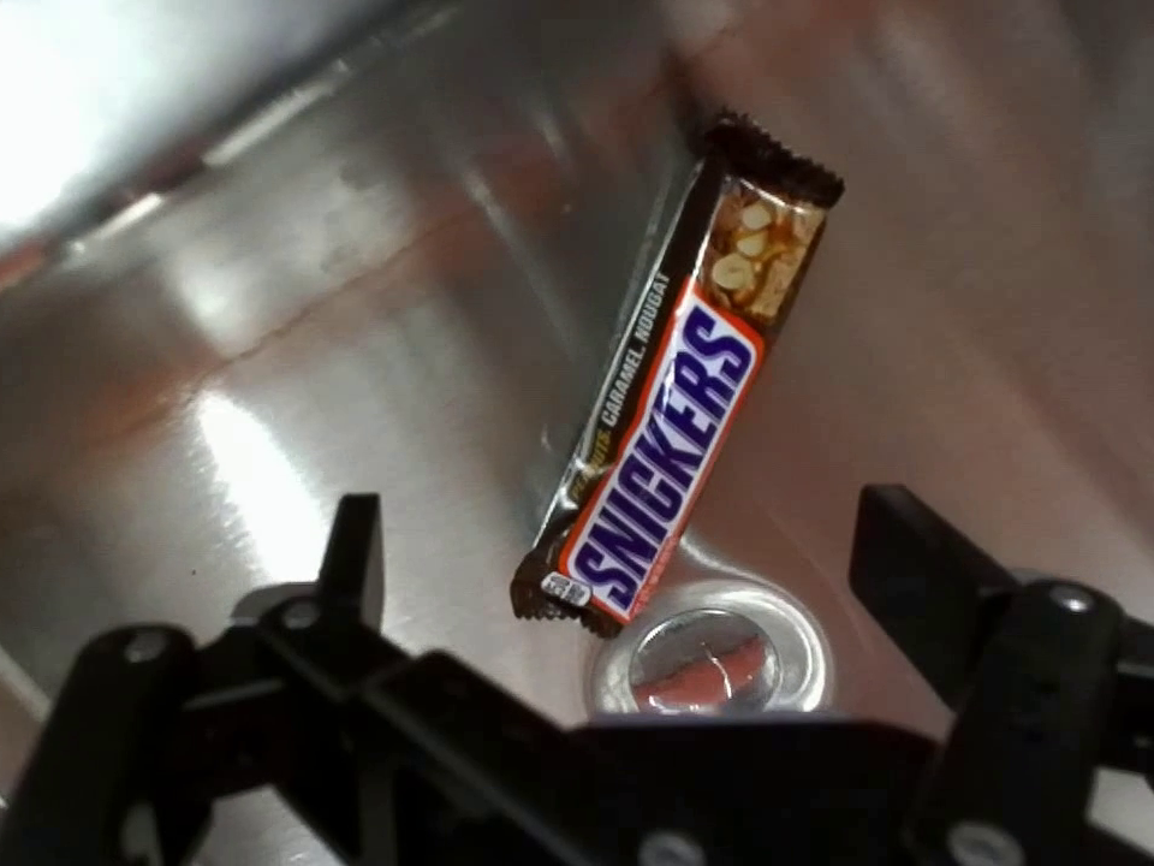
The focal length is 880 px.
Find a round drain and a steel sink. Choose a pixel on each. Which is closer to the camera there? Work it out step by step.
Round drain: at (805, 674), depth ≈ 25.2 cm
Steel sink: at (397, 396), depth ≈ 22.6 cm
Depths: 22.6 < 25.2
Closer: steel sink
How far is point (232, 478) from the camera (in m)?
0.233
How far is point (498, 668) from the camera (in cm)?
25.2
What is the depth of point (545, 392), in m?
0.225
